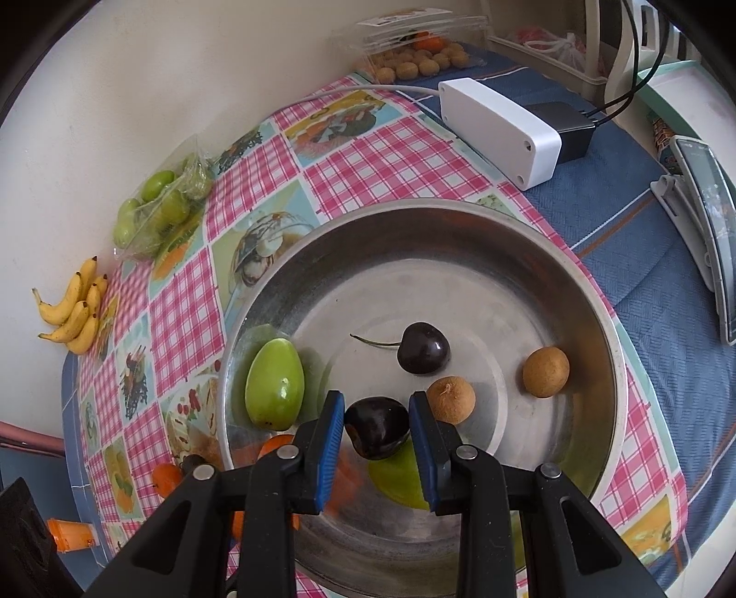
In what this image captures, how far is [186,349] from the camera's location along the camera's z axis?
23.4cm

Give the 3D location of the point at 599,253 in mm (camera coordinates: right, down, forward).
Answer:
(155, -48, 143)

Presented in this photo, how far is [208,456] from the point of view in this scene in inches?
7.64

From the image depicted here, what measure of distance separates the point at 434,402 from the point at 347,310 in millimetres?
86

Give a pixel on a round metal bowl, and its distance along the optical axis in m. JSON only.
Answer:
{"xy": [597, 322], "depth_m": 0.108}

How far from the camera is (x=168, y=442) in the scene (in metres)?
0.213

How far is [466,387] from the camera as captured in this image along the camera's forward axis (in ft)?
0.434

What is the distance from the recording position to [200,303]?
9.48 inches

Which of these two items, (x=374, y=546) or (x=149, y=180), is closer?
(x=374, y=546)

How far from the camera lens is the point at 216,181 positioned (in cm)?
30.8

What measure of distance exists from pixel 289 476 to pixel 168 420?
9.46 inches

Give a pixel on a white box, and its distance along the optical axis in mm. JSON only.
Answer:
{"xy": [498, 124], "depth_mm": 147}

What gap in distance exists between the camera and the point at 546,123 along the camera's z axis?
139 millimetres

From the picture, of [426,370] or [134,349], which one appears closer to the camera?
[426,370]

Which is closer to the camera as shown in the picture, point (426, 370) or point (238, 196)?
point (426, 370)

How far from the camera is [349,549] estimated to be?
0.133m

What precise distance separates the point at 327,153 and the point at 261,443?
260 millimetres

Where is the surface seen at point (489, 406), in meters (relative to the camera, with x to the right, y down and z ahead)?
(0.065, 0.047, 0.145)

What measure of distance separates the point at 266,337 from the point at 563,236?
21.6 centimetres
